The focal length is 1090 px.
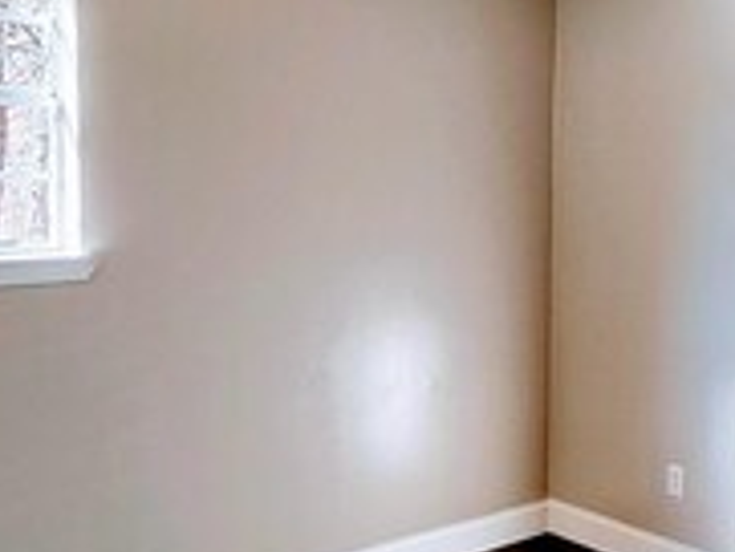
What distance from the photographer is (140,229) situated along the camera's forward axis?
3.42 meters

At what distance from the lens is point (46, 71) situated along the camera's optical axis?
10.9 feet

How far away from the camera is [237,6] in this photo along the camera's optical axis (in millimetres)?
3494

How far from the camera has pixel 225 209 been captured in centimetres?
356

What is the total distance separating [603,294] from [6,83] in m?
2.12

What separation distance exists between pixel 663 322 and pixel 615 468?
0.63 meters

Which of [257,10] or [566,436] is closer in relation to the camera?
[257,10]

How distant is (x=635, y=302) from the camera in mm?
3950

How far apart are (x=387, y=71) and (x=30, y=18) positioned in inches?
44.0

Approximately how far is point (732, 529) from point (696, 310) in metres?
0.76

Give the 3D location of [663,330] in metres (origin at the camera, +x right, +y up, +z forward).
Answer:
(1.08, -0.20, 3.83)

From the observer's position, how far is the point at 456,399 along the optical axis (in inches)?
163

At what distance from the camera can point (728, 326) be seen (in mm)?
3576

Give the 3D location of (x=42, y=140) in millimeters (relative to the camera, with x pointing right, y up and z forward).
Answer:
(-871, 395, 3365)

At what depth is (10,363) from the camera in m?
3.27

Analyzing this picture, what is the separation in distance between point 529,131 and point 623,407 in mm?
1122

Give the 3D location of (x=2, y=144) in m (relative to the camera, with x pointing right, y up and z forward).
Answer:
(-0.96, 0.37, 3.31)

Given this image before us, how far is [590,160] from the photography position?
4094 mm

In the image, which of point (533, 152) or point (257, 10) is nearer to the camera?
point (257, 10)

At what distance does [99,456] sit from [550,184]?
191cm
